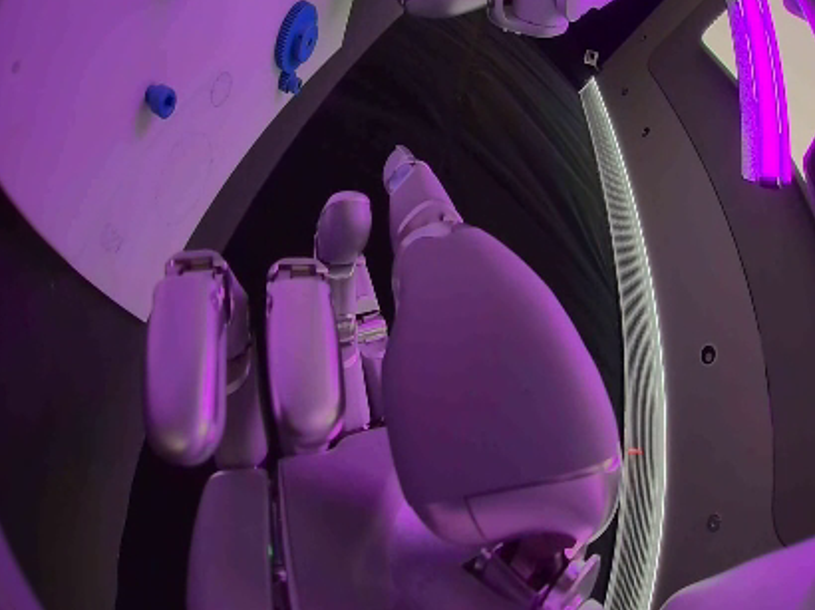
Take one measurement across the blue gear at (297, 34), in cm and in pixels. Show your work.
Physical size ≈ 7.4 cm
Opposite edges: (280, 88), (308, 3)
Size in pixels = √((308 - 280)² + (88 - 3)²) = 89 px
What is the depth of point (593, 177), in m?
1.669
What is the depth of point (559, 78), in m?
2.260
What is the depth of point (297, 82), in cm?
23.7
